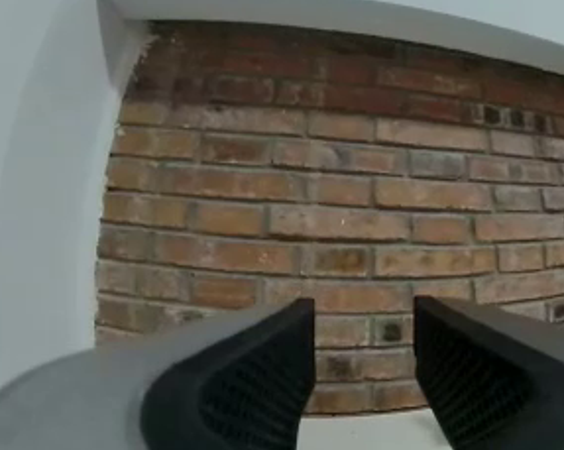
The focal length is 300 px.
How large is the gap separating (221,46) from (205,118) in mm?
152

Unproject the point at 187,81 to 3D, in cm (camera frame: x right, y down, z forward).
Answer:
(-18.6, -25.4, 51.6)

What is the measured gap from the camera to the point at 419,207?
1.554ft

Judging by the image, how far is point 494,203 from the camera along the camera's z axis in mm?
461

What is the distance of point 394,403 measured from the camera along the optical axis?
1.532ft

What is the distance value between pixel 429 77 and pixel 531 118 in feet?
0.84

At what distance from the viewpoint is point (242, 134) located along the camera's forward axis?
0.50 m

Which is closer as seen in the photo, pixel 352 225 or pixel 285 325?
pixel 285 325

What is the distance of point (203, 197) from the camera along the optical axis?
505 mm

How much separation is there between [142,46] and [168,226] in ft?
1.18

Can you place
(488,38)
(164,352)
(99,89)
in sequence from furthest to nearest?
(99,89) > (488,38) > (164,352)

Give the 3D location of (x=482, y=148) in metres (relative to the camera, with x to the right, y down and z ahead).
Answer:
(0.379, -0.136, 0.466)

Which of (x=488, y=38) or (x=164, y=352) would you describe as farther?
(x=488, y=38)

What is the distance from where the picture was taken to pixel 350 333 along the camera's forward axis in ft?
1.57

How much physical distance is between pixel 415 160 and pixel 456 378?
47.0 centimetres

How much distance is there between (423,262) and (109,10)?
27.66 inches

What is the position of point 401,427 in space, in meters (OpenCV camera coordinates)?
(0.167, 0.332, 0.421)

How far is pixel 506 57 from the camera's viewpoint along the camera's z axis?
406mm

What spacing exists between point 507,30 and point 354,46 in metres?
0.29

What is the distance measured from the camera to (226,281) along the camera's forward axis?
49.6cm

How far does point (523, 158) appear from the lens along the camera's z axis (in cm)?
45.6

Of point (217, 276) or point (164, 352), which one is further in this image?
point (217, 276)

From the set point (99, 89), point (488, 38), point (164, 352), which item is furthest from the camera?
point (99, 89)
